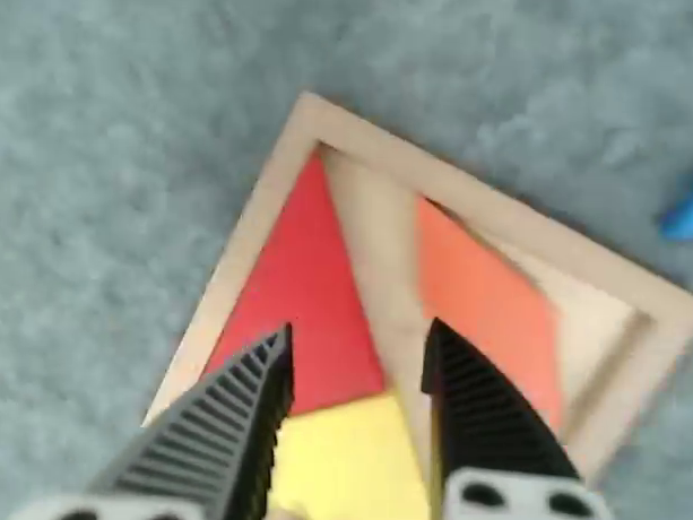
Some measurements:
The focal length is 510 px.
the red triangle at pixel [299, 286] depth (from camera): 14 cm
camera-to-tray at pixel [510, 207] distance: 13 cm
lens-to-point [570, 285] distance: 14 cm
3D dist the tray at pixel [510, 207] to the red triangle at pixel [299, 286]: 6 cm
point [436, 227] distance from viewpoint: 14 cm
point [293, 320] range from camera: 14 cm
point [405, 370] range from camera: 15 cm
